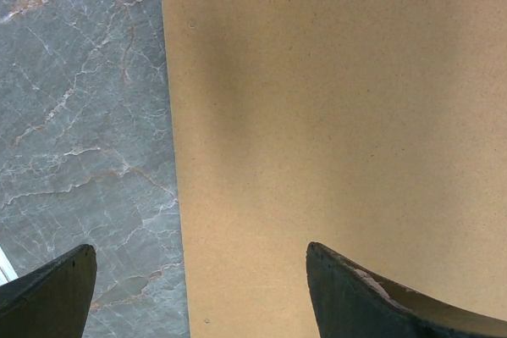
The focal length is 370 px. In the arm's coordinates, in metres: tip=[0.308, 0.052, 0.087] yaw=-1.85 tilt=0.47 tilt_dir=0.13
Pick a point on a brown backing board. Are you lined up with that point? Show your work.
Brown backing board: pixel (363, 110)
Spot straight below the gripper: (224, 182)
Gap right in the image ≈ 0.069 m
Gap up in the image ≈ 0.045 m
Image right, in the arm's axes = (cos(yaw), sin(yaw)) = (cos(-1.85), sin(-1.85)) = (-0.276, -0.961)
Image up, in the arm's axes = (-sin(yaw), cos(yaw)) = (0.961, -0.276)
Move = gap right · image right + gap up · image up = 0.069 · (-0.276, -0.961) + 0.045 · (0.961, -0.276) = (0.024, -0.079) m
New position = tip + move = (0.308, 0.052) + (0.024, -0.079) = (0.332, -0.027) m
Length of the move = √(0.024² + (-0.079)²) = 0.083 m
Lined up (within 0.02 m)? 0.083 ≥ 0.02, so no
